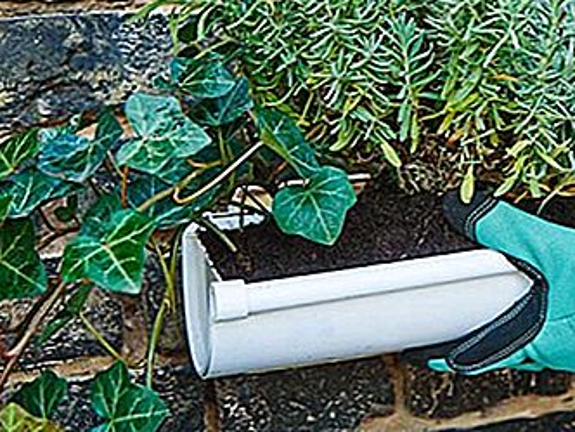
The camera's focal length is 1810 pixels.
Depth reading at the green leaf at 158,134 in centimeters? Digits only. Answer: 134
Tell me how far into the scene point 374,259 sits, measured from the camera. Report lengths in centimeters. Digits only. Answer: 144
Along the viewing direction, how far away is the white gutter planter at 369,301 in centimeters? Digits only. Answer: 140
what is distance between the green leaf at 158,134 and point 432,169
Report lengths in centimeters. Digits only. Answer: 26
